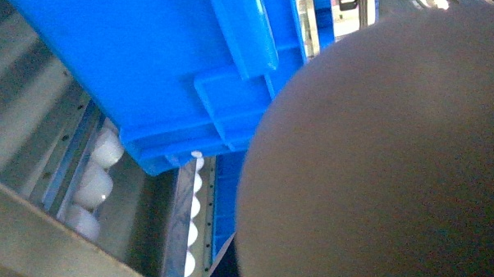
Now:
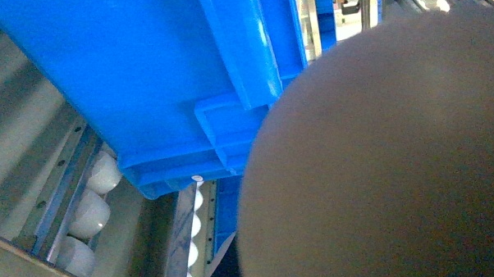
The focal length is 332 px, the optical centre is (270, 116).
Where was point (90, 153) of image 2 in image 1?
[93, 128]
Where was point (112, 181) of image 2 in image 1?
[114, 156]
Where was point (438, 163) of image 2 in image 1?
on the gripper
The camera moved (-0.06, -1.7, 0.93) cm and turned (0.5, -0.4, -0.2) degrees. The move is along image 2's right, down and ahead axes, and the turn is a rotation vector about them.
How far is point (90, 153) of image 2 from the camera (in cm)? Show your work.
Match in image 1: (93, 128)
Lens distortion: small
Without the rotation = (93, 128) rotated by (-0.5, 0.4, 0.2) degrees = (96, 130)
Disparity in y = 130 − 153 = -23 px
Pixels from centre = 130 − 116 = 14 px
Depth = (focal length × move down − pixels from centre × move ahead) ÷ disparity = (332 × (-1.7) − 14 × 0.93) ÷ (-23) = (-564.4 − 13.02) ÷ (-23) = -577.42 ÷ (-23) = 25.1 cm
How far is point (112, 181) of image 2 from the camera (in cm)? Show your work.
Match in image 1: (114, 156)
Lens distortion: small
Without the rotation = (114, 156) rotated by (-0.5, 0.4, 0.2) degrees = (117, 158)
Disparity in y = 158 − 181 = -23 px
Pixels from centre = 158 − 116 = 42 px
Depth = (focal length × move down − pixels from centre × move ahead) ÷ disparity = (332 × (-1.7) − 42 × 0.93) ÷ (-23) = (-564.4 − 39.06) ÷ (-23) = -603.46 ÷ (-23) = 26.2 cm
